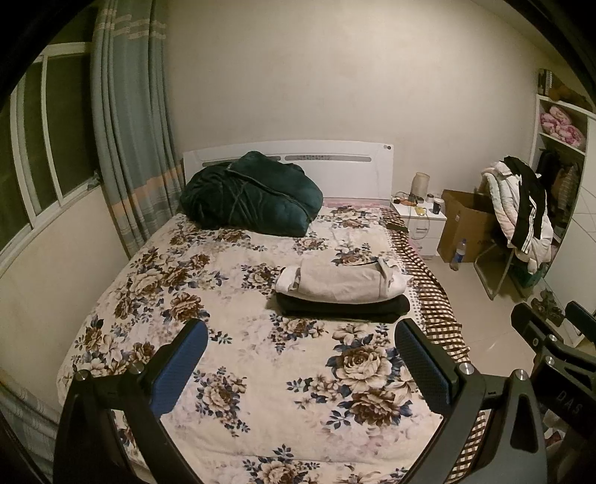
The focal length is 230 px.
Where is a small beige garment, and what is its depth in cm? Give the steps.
Pixel: (323, 281)
Edge pixels: (299, 280), (391, 281)
Apparent size = sqrt((391 - 299)^2 + (281 - 280)^2) = 92 px
Physical size: about 31.8 cm
Distance from the camera = focal length * physical size / apparent size = 230 * 31.8 / 92 = 79.5 cm
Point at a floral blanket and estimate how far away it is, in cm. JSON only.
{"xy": [294, 400], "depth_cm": 57.9}
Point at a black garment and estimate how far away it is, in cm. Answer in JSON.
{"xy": [383, 311], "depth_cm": 77.5}
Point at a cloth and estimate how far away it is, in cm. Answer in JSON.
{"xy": [259, 194], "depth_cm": 136.0}
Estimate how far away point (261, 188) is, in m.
1.380
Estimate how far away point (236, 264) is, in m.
1.112
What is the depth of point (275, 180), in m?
1.428
